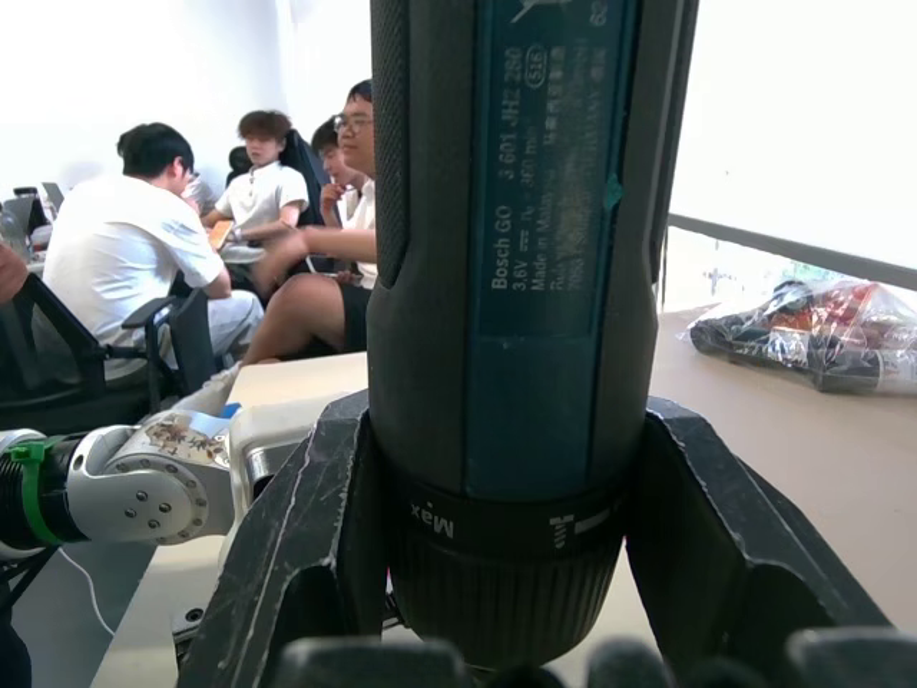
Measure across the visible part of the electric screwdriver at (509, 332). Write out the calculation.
Actual size ≈ 3.4 cm
Opposite edges: (368, 331), (653, 335)
Apparent size = sqrt((653 - 368)^2 + (335 - 331)^2) = 285 px
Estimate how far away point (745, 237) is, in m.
0.98
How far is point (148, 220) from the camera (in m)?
1.53
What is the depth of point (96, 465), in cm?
27.7
